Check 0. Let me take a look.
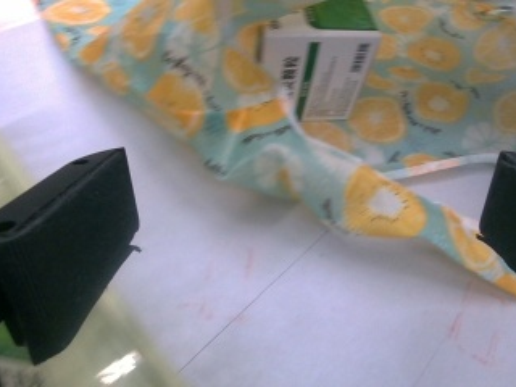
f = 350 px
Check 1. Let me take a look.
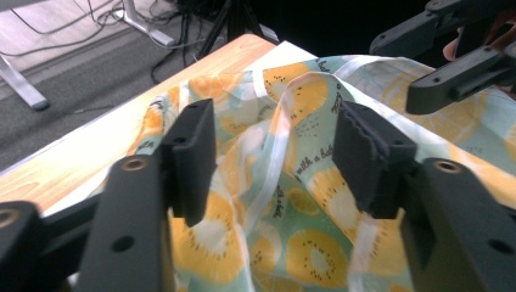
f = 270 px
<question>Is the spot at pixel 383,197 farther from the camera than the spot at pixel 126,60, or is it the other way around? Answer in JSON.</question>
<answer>{"estimate": "spot at pixel 126,60"}</answer>
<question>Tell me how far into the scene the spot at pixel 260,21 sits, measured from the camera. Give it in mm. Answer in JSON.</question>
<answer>{"estimate_mm": 1605}</answer>
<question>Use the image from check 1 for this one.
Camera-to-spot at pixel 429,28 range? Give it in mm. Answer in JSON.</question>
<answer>{"estimate_mm": 170}</answer>
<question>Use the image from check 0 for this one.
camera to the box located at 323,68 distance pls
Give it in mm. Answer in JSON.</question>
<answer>{"estimate_mm": 230}</answer>
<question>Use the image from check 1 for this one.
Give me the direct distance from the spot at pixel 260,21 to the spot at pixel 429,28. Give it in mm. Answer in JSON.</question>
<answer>{"estimate_mm": 1593}</answer>
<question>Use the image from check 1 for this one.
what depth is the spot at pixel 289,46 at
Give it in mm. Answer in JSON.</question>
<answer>{"estimate_mm": 583}</answer>
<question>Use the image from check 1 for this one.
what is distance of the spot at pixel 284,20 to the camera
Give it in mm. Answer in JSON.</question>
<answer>{"estimate_mm": 1412}</answer>
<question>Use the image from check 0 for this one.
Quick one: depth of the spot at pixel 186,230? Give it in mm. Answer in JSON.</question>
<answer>{"estimate_mm": 219}</answer>
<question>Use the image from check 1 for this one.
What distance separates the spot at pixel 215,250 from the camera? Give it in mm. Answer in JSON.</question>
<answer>{"estimate_mm": 122}</answer>
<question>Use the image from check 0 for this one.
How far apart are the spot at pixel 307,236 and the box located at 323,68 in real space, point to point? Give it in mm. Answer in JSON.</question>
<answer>{"estimate_mm": 111}</answer>
